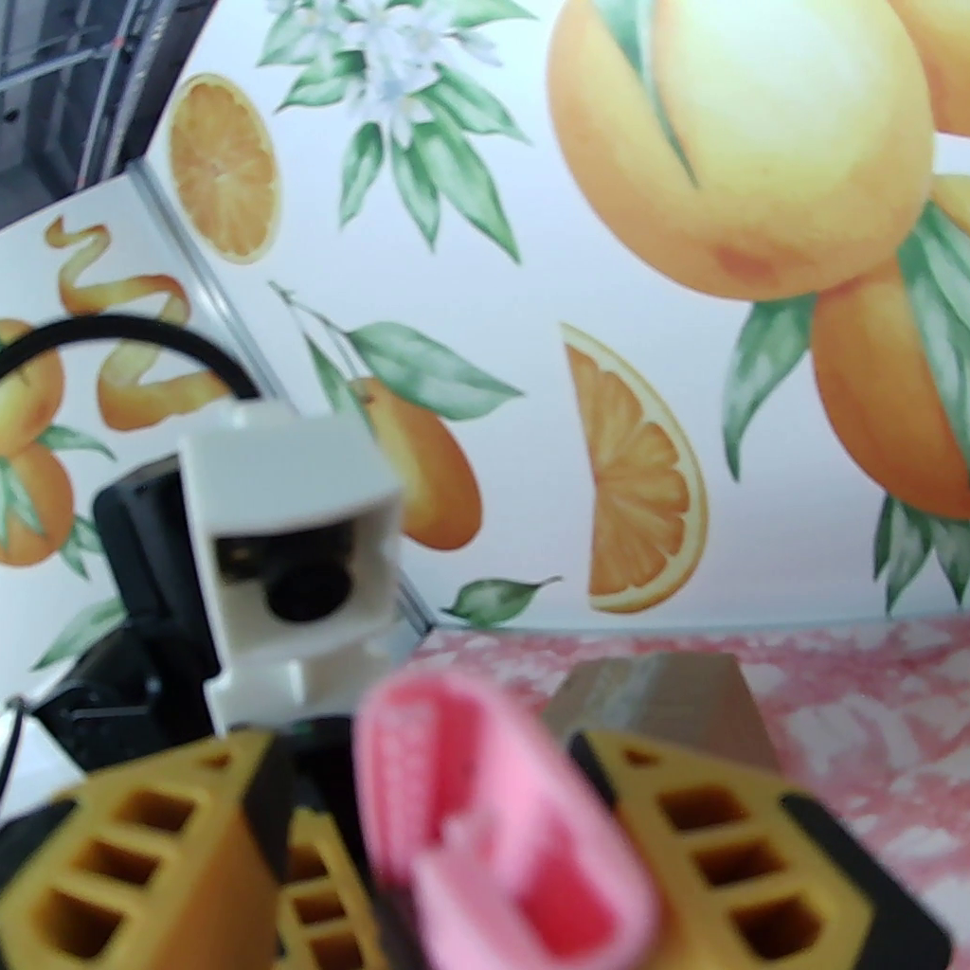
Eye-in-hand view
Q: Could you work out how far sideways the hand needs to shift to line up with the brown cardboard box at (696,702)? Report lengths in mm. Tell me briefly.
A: Approximately 148 millimetres right.
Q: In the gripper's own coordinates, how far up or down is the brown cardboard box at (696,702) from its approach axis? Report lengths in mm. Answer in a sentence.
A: The gripper should go 181 millimetres down.
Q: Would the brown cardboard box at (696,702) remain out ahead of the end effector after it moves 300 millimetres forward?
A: No
